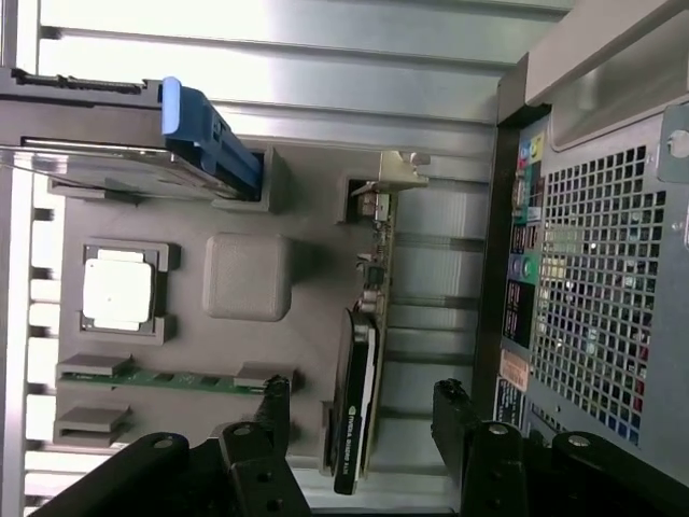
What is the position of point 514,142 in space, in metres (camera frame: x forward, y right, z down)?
(0.268, 0.108, -0.077)

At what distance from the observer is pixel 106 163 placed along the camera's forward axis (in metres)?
0.147

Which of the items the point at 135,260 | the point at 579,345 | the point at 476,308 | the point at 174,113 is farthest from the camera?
the point at 476,308

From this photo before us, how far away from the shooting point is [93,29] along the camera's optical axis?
0.920 ft

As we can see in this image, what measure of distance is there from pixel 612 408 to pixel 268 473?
14.7 cm

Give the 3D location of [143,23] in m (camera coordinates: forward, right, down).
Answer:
(0.280, -0.134, -0.161)

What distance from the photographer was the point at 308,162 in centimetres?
27.9

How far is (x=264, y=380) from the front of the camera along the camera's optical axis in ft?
0.864

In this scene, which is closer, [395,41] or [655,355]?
[655,355]

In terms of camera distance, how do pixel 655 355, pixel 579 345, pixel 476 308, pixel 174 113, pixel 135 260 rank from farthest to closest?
pixel 476 308
pixel 135 260
pixel 579 345
pixel 655 355
pixel 174 113

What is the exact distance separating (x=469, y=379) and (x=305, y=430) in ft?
0.388

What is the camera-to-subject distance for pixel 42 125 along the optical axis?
0.128m

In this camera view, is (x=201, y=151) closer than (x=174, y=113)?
No

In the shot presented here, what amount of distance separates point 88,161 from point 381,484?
0.268 metres

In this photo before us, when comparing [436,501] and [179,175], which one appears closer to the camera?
[179,175]

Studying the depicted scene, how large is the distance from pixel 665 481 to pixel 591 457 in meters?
0.013

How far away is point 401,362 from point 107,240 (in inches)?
8.22

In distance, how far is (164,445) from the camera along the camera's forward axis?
9.3cm

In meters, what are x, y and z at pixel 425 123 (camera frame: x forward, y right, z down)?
(0.285, 0.055, -0.094)

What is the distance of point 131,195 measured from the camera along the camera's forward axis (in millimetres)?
267

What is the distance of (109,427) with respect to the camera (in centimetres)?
26.1

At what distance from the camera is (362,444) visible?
21.3 cm

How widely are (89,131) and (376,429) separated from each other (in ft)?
0.816
